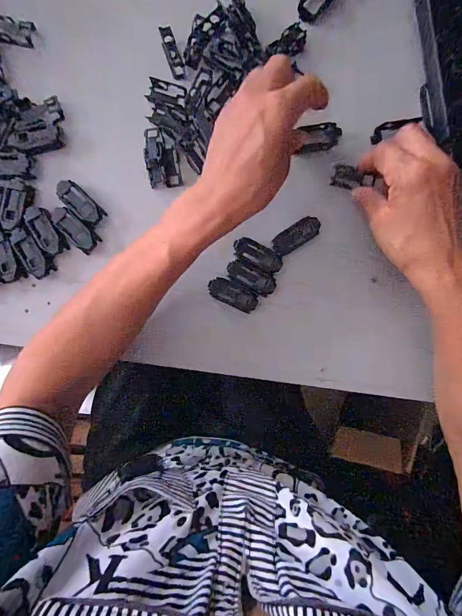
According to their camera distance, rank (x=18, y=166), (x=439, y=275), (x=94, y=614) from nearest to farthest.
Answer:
1. (x=94, y=614)
2. (x=439, y=275)
3. (x=18, y=166)

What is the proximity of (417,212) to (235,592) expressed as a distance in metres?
0.288

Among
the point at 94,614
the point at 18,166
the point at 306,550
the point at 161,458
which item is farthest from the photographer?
the point at 161,458

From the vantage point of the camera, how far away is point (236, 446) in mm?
405

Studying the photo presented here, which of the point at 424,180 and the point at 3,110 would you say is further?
the point at 3,110

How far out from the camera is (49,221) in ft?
0.996

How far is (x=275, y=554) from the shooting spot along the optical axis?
0.699 feet

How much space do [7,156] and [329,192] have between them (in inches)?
12.46

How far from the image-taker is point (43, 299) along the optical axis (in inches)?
12.49

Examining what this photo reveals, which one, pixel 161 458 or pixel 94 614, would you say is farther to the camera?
pixel 161 458

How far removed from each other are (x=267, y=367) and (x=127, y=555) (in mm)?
203

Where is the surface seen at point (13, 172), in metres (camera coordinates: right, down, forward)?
(-0.209, -0.130, 0.300)

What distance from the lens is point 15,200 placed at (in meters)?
0.303

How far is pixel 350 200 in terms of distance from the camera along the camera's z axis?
1.018 feet

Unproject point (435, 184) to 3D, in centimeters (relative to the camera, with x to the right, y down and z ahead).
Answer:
(14.8, -9.0, 22.8)

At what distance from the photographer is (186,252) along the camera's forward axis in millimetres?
238

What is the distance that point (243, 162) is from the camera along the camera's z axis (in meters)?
0.226

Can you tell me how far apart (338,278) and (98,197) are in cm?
25.9

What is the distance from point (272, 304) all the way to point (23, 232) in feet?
0.852

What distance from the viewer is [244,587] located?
0.198 meters

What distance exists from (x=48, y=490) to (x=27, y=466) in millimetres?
22

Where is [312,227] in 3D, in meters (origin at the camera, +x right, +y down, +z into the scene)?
(0.081, -0.079, 0.310)

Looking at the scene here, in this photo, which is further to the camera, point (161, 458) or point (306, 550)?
point (161, 458)
